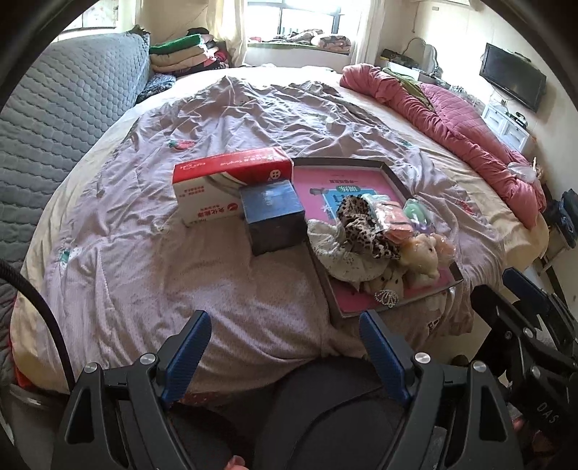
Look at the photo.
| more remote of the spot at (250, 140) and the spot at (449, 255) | the spot at (250, 140) |
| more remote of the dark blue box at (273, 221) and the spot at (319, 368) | the dark blue box at (273, 221) |
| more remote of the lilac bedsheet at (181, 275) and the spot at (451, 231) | the spot at (451, 231) |
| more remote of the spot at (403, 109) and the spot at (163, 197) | the spot at (403, 109) |
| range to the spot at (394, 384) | 67 mm |
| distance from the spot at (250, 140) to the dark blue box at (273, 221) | 338 mm |
